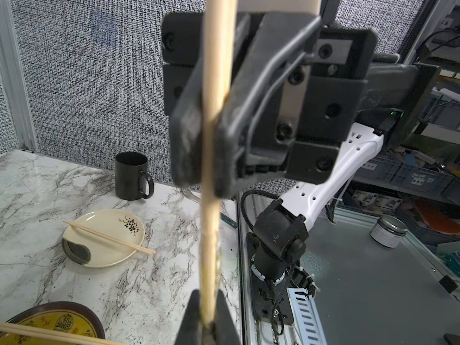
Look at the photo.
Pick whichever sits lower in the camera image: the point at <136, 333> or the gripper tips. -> the point at <136, 333>
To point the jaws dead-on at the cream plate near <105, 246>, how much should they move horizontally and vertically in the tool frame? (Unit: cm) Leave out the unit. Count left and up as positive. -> +18.5, -20.2
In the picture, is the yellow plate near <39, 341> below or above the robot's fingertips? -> below
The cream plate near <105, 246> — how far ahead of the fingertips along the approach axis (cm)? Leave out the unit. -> 24.7
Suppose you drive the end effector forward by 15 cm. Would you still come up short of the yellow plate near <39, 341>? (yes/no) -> no
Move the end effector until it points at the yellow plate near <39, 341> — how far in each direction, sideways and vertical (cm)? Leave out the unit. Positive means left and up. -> +20.9, -20.8
